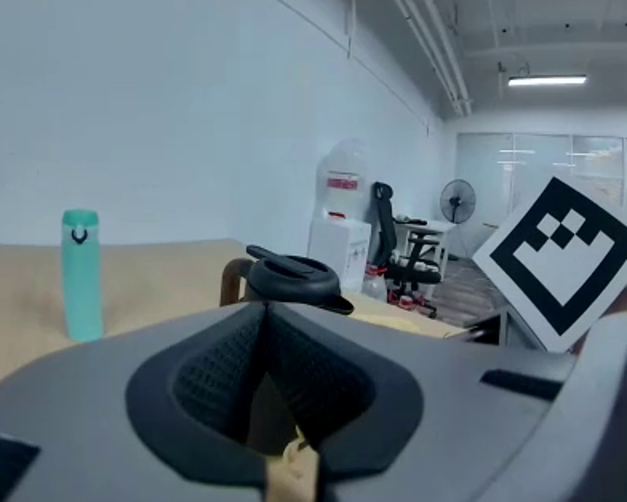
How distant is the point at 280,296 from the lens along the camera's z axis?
220mm

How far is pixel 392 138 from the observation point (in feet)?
8.14

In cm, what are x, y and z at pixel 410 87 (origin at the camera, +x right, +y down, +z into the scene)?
(139.3, -207.7, 273.2)

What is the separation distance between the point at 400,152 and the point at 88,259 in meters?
3.04

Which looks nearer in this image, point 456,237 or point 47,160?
point 47,160

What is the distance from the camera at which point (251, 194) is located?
4.057 ft

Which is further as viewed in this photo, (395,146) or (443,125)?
(443,125)

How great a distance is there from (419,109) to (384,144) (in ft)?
4.74

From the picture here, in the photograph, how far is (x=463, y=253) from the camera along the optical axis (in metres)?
4.82

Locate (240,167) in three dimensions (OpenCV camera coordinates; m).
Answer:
(-0.363, -0.417, 1.135)

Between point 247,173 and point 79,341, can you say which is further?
point 247,173

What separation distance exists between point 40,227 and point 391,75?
3163 mm

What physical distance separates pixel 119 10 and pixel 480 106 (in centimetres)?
584.9

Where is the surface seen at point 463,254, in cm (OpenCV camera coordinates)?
(302.3, 19.4, 482.1)

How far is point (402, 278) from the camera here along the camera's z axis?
214.8cm

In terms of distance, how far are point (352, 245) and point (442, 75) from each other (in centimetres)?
319.6

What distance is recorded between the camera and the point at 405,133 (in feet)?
9.06

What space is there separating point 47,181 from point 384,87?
281.4 cm

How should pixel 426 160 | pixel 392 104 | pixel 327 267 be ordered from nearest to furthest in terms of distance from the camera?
pixel 327 267 < pixel 392 104 < pixel 426 160

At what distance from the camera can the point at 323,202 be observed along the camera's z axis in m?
1.65

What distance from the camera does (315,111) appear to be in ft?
4.81

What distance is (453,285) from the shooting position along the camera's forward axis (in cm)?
339.3

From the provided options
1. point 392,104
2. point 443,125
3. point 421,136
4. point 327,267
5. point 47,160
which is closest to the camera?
point 327,267
